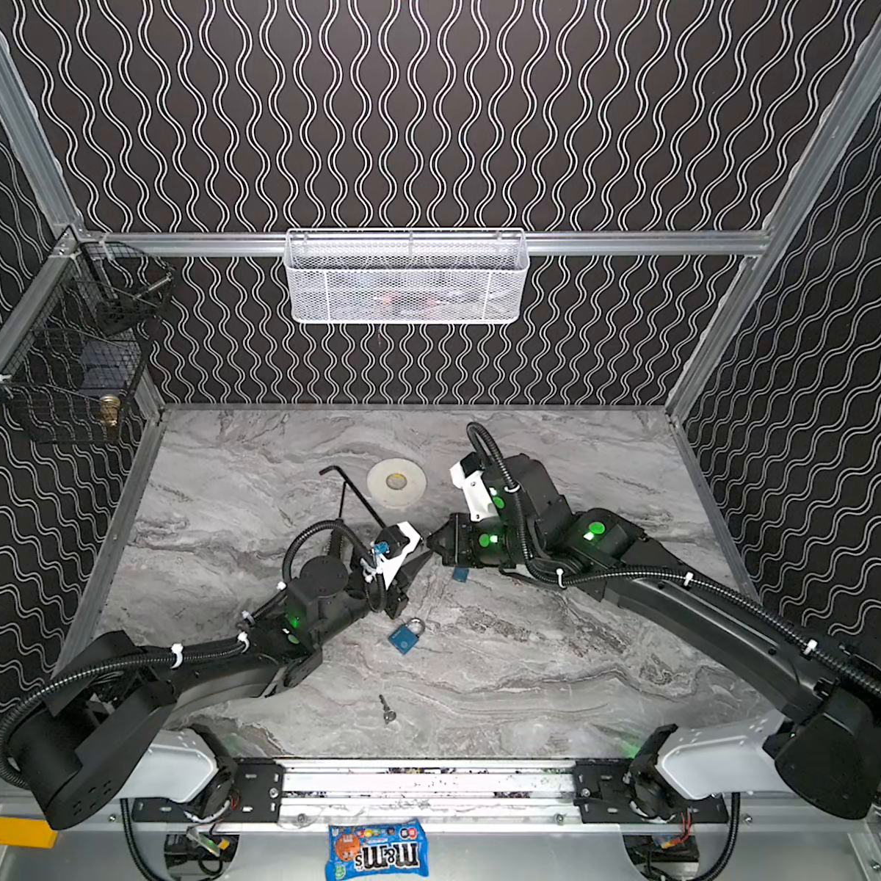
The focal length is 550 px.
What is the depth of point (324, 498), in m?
1.07
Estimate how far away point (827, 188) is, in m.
0.85
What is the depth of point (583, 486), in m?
1.10
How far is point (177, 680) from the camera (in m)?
0.48
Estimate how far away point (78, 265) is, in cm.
90.9
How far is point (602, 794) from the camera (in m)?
0.75
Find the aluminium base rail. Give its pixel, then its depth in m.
(316, 793), 0.768 m
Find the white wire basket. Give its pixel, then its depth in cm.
(433, 278), 61.7 cm
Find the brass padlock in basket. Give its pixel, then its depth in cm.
(109, 402), 82.5 cm
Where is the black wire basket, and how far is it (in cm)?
(75, 374), 95.2 cm
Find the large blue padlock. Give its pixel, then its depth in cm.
(407, 636), 88.9 cm
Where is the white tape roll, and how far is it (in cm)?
(397, 484), 108.8 cm
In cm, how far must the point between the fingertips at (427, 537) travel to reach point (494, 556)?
13.9
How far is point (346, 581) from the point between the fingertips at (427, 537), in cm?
17.3
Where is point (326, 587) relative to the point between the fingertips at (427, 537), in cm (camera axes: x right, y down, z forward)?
-12.6, 3.9, -14.1
